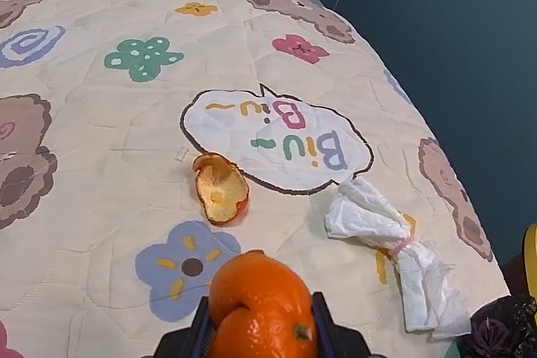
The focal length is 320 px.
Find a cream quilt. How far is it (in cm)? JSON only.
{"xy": [54, 196], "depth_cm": 22.1}
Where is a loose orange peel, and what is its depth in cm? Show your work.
Pixel: (222, 196)
Edges: (197, 196), (243, 177)
Span in the image = sqrt((243 - 197)**2 + (196 - 177)**2) = 50 px
True span ~ 4.1 cm
Depth = focal length * true span / span in the image = 320 * 4.1 / 50 = 26.2 cm
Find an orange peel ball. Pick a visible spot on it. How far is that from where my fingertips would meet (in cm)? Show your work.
Where the fingertips would meet: at (259, 309), depth ~ 13.1 cm
Orange peel ball: at (261, 335), depth ~ 8.7 cm
Forward = object depth - fingertip depth = 8.7 - 13.1 = -4.4 cm
Right of the fingertips ~ 0.1 cm
Down from the fingertips ~ -0.3 cm
Total distance = sqrt(forward**2 + right**2 + down**2) = sqrt((-4.4)**2 + 0.1**2 + (-0.3)**2) = 4.4 cm
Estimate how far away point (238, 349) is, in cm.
8.6
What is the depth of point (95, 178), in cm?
23.9
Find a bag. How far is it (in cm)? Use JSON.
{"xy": [499, 335], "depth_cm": 18.9}
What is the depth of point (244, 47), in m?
0.383
